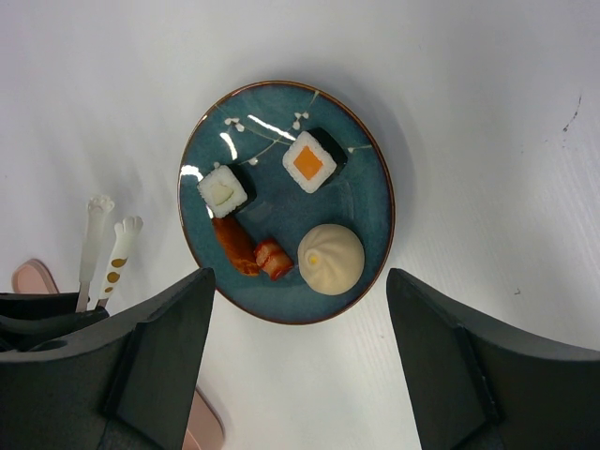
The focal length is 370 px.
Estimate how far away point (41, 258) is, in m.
0.545
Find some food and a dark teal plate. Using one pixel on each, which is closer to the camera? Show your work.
Food: at (330, 250), depth ≈ 28.7 cm
Dark teal plate: at (248, 130), depth ≈ 33.2 cm
Compare the depths: 28.7 < 33.2
Closer: food
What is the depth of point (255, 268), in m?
0.345
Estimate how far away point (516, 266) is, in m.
0.275
